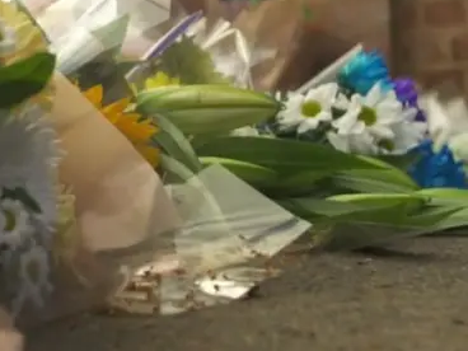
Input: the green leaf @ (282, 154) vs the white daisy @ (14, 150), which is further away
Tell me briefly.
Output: Probably the green leaf.
